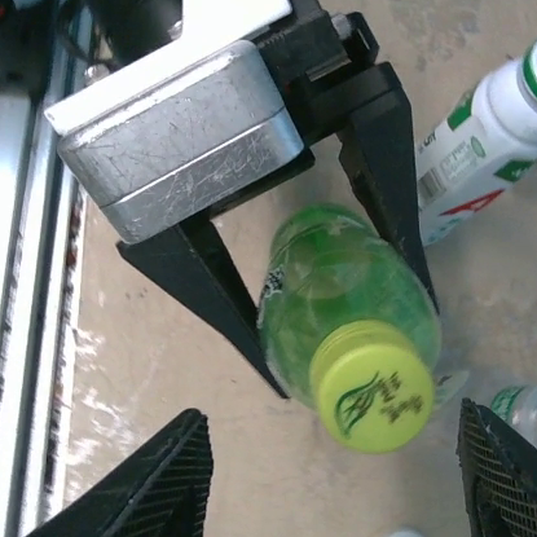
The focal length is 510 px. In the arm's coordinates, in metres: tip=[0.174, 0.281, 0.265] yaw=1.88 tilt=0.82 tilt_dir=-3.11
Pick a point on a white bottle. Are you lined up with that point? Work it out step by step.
White bottle: pixel (494, 146)
Spot straight below the gripper: (227, 420)
Offset right in the image ≈ 0.121 m
Offset up in the image ≈ 0.138 m
Image right, in the arm's axes = (cos(yaw), sin(yaw)) = (cos(1.88), sin(1.88)) = (-0.304, 0.953)
Image up, in the arm's axes = (-sin(yaw), cos(yaw)) = (-0.953, -0.304)
Move = offset right * image right + offset up * image up = 0.121 * (-0.304, 0.953) + 0.138 * (-0.953, -0.304) = (-0.168, 0.073) m
Goal = tip + move = (0.174, 0.281) + (-0.168, 0.073) = (0.006, 0.354) m
Length of the move = sqrt((-0.168)^2 + 0.073^2) = 0.183 m
Lined up (within 0.02 m)? 0.183 >= 0.02, so no
